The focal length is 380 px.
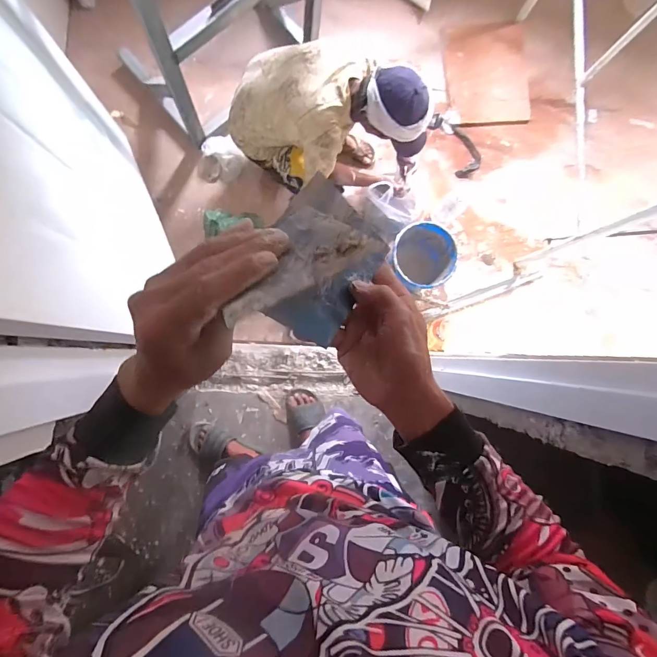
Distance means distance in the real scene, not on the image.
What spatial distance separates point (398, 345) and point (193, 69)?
1.944 meters

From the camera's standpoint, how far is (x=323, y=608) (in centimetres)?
23.3

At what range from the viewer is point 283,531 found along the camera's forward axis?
34.2 cm

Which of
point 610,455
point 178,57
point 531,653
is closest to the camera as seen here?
point 531,653

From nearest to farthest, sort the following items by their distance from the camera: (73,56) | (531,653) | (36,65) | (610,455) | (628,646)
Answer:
1. (531,653)
2. (628,646)
3. (610,455)
4. (36,65)
5. (73,56)

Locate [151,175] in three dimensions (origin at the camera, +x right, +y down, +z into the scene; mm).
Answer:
(-758, -655, 1626)

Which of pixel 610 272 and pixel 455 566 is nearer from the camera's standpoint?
pixel 455 566

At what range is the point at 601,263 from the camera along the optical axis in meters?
1.901

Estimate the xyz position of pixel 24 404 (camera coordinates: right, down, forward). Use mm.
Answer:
(-355, 89, 443)

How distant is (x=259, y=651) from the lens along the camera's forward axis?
21.2 centimetres

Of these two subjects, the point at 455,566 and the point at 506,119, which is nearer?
the point at 455,566

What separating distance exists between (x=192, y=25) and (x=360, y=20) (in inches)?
37.38

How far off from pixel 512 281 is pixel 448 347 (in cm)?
42.5

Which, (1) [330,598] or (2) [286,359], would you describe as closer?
(1) [330,598]

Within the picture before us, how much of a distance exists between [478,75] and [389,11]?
0.536 meters

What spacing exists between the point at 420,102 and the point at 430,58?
1.047 meters

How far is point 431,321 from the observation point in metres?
1.681

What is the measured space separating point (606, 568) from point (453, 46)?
7.786 ft

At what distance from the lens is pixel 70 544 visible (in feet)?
0.977

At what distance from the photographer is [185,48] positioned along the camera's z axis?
1.210 metres

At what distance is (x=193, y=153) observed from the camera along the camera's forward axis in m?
1.685

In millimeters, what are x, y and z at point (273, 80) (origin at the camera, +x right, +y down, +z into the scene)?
(-168, -761, 1163)

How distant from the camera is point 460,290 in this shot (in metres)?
1.702
